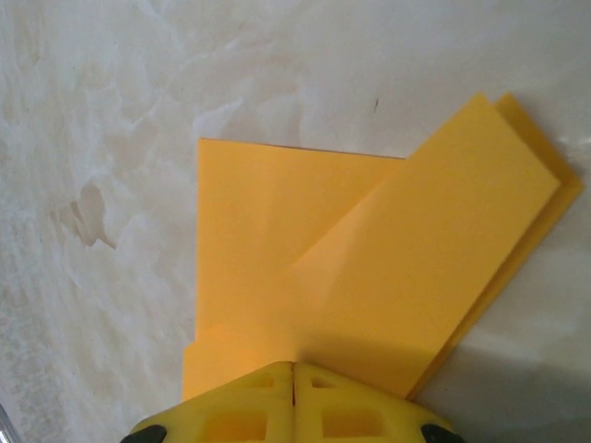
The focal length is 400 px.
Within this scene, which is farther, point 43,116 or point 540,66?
point 43,116

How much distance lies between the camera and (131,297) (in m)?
0.15

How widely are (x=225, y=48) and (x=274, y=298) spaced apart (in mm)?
58

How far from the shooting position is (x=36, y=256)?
24.5 cm

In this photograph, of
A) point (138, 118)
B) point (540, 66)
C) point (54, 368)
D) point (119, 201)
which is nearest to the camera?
point (540, 66)

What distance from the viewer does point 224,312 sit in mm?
108

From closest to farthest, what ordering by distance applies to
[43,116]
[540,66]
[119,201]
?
[540,66]
[119,201]
[43,116]

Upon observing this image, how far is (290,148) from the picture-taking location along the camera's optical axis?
0.270 feet

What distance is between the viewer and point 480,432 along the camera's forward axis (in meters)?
0.07

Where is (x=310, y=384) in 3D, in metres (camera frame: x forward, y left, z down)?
(0.078, -0.003, 0.032)

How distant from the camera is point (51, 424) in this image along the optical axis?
0.32m

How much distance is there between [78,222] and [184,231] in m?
0.09

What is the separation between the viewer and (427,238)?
65mm

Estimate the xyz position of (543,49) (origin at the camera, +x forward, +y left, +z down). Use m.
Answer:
(0.051, -0.031, -0.022)

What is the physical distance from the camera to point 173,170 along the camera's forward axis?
0.12 metres

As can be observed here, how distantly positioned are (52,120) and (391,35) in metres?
0.17

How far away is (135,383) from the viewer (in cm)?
16.9

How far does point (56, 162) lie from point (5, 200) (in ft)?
0.42

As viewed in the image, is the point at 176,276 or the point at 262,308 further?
the point at 176,276

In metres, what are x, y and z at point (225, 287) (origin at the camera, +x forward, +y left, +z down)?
(0.106, 0.019, 0.018)

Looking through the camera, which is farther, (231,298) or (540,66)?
(231,298)

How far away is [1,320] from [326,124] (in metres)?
0.45

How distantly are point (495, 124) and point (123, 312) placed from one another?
0.15 m
